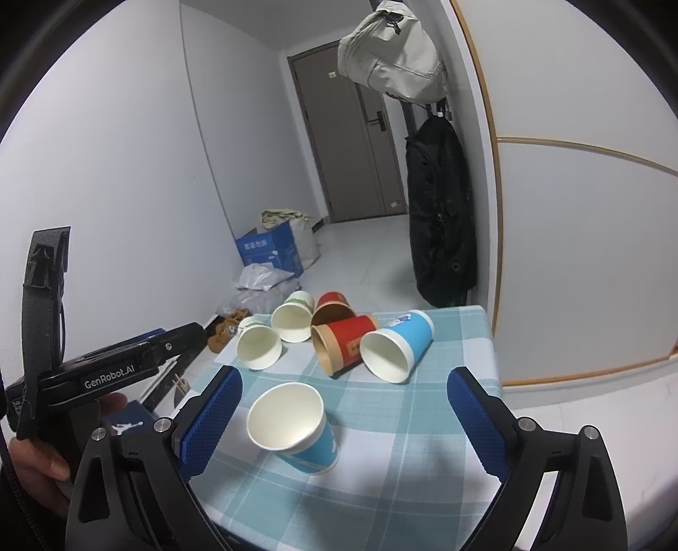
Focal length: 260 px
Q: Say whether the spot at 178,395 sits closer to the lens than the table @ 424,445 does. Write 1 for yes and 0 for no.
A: 0
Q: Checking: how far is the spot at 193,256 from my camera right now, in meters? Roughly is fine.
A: The depth is 1.20m.
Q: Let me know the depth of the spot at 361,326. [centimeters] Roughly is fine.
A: It's about 34cm away.
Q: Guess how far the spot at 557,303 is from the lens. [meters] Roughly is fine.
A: I'd say 0.40m.
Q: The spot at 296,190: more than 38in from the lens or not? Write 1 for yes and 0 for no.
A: 1
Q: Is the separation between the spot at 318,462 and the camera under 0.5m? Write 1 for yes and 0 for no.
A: 1
